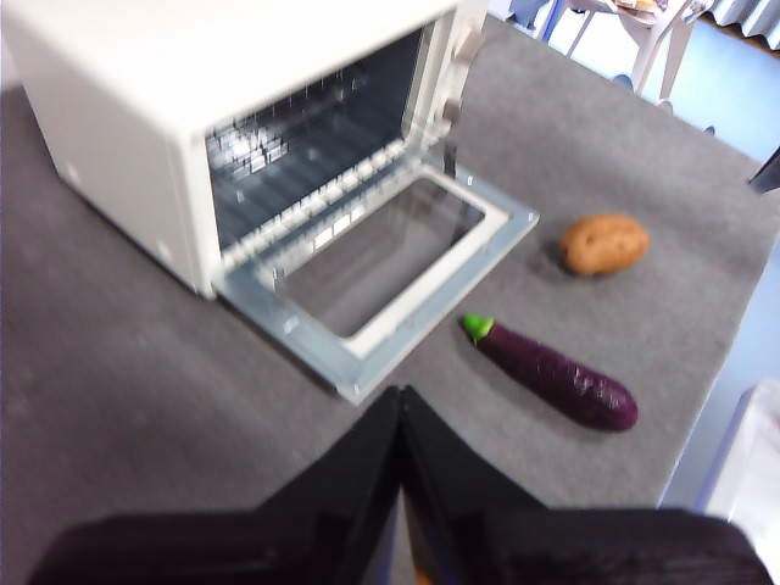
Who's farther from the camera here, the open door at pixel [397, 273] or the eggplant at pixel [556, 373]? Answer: open door
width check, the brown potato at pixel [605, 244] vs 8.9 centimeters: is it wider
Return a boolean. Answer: False
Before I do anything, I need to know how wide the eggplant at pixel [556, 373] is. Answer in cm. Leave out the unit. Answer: 4.2
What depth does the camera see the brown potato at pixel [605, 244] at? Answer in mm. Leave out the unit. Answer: 560
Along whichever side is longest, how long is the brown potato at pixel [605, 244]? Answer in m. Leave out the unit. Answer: 0.091
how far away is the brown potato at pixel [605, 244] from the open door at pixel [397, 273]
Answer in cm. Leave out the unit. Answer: 21.1
